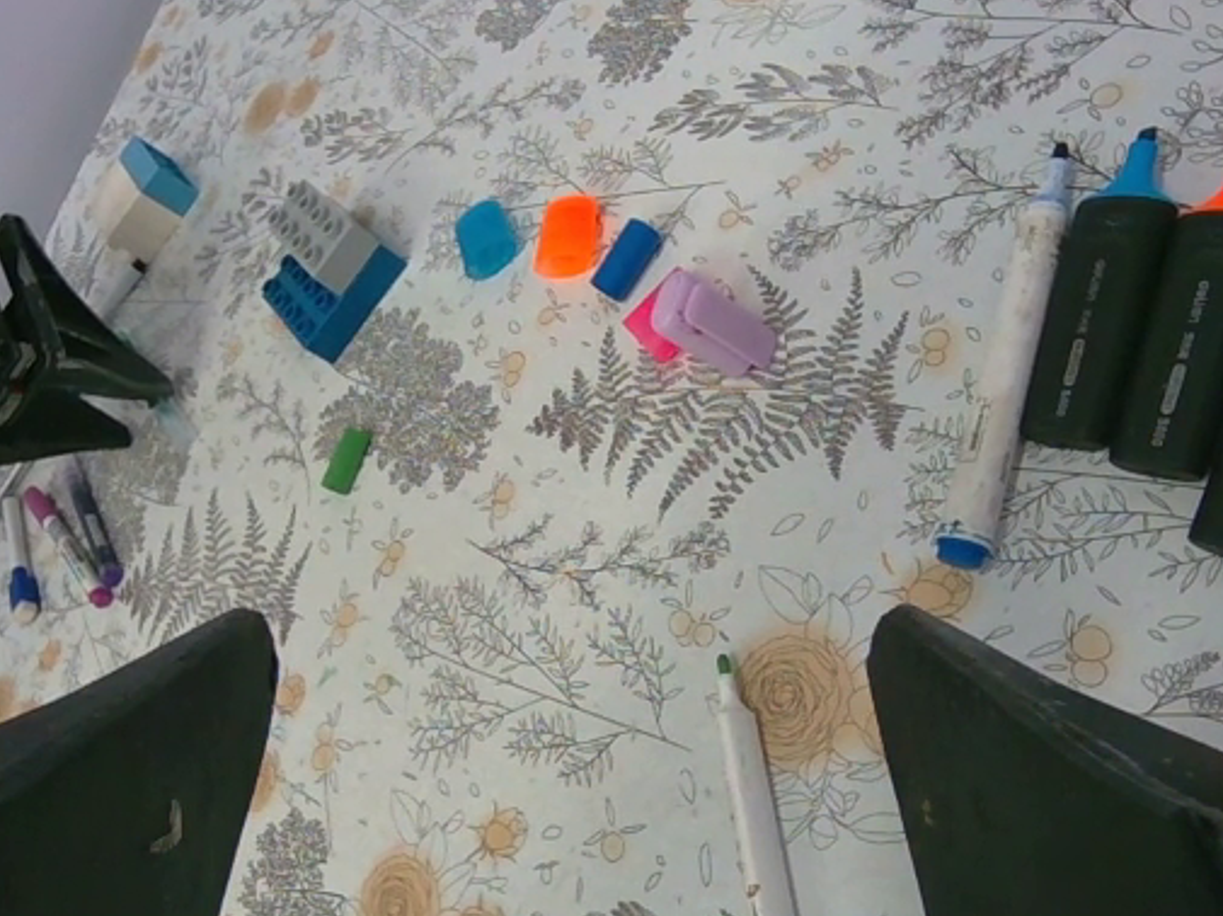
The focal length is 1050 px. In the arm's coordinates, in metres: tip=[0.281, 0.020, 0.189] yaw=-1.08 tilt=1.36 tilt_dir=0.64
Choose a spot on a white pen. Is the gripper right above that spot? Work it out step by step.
White pen: at (969, 524)
Going straight down, the gripper lands at: (966, 800)
Offset right in the image ≈ 0.016 m
Offset up in the image ≈ 0.073 m
Image right, in the arm's axes = (cos(yaw), sin(yaw)) = (cos(-1.08), sin(-1.08)) = (0.471, -0.882)
Image up, in the arm's axes = (-sin(yaw), cos(yaw)) = (0.882, 0.471)
Move = offset right × image right + offset up × image up = 0.016 × (0.471, -0.882) + 0.073 × (0.882, 0.471) = (0.072, 0.020) m
Target = tip + move = (0.281, 0.020) + (0.072, 0.020) = (0.353, 0.040) m
Distance to move = √(0.072² + 0.020²) = 0.075 m
Lined up (within 0.02 m)? 0.075 ≥ 0.02, so no
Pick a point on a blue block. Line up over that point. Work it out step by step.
Blue block: at (621, 270)
Going straight down, the gripper lands at: (966, 800)
Offset right in the image ≈ -0.098 m
Offset up in the image ≈ 0.212 m
Image right, in the arm's axes = (cos(yaw), sin(yaw)) = (cos(-1.08), sin(-1.08)) = (0.471, -0.882)
Image up, in the arm's axes = (-sin(yaw), cos(yaw)) = (0.882, 0.471)
Move = offset right × image right + offset up × image up = -0.098 × (0.471, -0.882) + 0.212 × (0.882, 0.471) = (0.141, 0.186) m
Target = tip + move = (0.281, 0.020) + (0.141, 0.186) = (0.422, 0.206) m
Distance to move = √(0.141² + 0.186²) = 0.233 m
Lined up before moving (within 0.02 m)? 0.233 ≥ 0.02, so no
